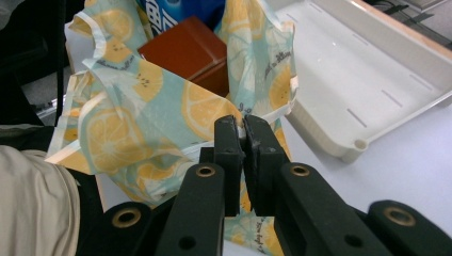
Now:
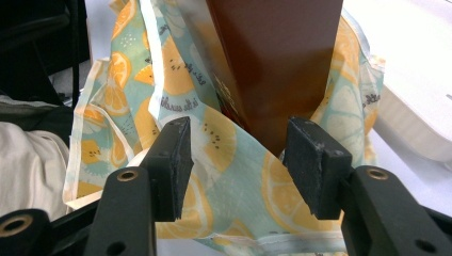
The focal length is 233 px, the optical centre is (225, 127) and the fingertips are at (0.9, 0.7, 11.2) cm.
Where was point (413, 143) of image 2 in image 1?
[322, 144]
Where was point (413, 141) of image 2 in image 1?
[322, 143]
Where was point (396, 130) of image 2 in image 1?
[312, 135]
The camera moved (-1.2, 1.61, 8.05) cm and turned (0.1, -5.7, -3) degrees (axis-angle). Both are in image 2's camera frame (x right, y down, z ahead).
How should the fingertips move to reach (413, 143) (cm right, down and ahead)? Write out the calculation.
Match in image 1: (322, 144)
Lens distortion: small
Corrected for the turn = (322, 144) rotated by (-0.1, 5.7, 3) degrees = (349, 151)
Parallax in x = 349 − 413 = -64 px
Pixels from centre = 349 − 225 = 124 px
Depth = (focal length × move right − pixels from centre × move ahead) ÷ parallax = (233 × (-1.2) − 124 × 8.05) ÷ (-64) = (-279.6 − 998.2) ÷ (-64) = -1277.8 ÷ (-64) = 20.0 cm
Right of the camera ≈ 16.3 cm
Down from the camera ≈ 1.4 cm
Offset = (right, down, depth) − fingertips = (16.3, 1.4, 20.0) − (0.9, 0.7, 11.2) = (15.4, 0.7, 8.8) cm
Between the fingers? no
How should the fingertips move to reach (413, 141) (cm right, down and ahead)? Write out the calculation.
Match in image 1: (322, 143)
Lens distortion: small
Corrected for the turn = (322, 143) rotated by (-0.1, 5.7, 3) degrees = (349, 150)
Parallax in x = 349 − 413 = -64 px
Pixels from centre = 349 − 225 = 124 px
Depth = (focal length × move right − pixels from centre × move ahead) ÷ parallax = (233 × (-1.2) − 124 × 8.05) ÷ (-64) = (-279.6 − 998.2) ÷ (-64) = -1277.8 ÷ (-64) = 20.0 cm
Right of the camera ≈ 16.3 cm
Down from the camera ≈ 1.2 cm
Offset = (right, down, depth) − fingertips = (16.3, 1.2, 20.0) − (0.9, 0.7, 11.2) = (15.4, 0.5, 8.8) cm
Between the fingers? no
